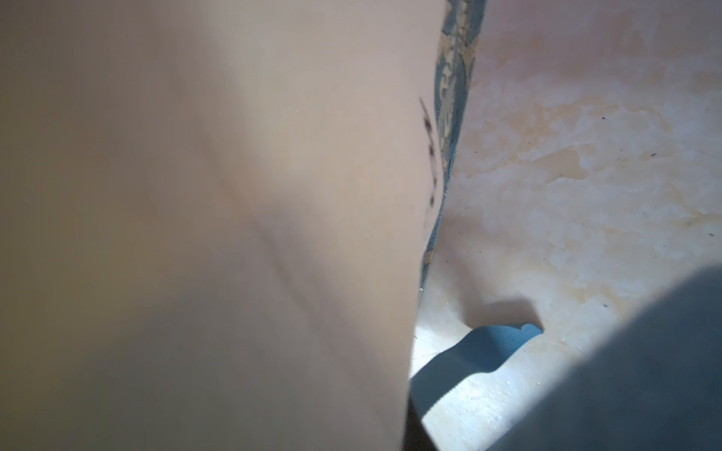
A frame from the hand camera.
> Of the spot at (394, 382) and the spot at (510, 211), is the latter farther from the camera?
yes
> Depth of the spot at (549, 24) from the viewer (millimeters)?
251 millimetres
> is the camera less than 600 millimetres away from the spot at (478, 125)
yes
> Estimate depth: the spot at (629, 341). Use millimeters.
204 millimetres
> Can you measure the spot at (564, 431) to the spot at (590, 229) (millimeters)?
168 millimetres
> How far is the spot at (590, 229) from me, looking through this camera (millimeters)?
221 millimetres
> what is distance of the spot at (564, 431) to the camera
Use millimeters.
223 millimetres
